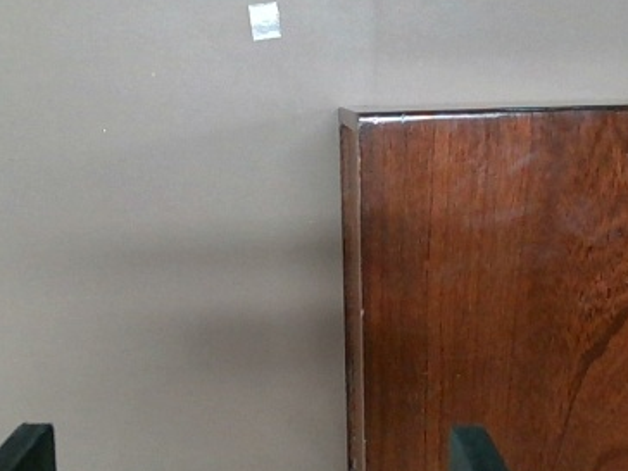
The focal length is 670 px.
need distance point (226,197) to point (197,66)
(Unit: m)

Around 0.115 m

How far does point (580,85) lie from the point of view of this shot (m)?

Around 0.573 m

Identify the one closer to the camera: point (373,427) or point (9,175).

Point (373,427)

How far off is point (373,188) from whoever took this picture (m)?

Around 0.374 m

By how much does the camera's distance to point (197,66) exceed its distance to point (584,421) (m)?

Around 0.154 m

Say the depth of point (226,197). (Unit: m)

Around 0.583 m

How far do you reckon point (580,85) is from point (584,421) (m)?

Around 0.300 m

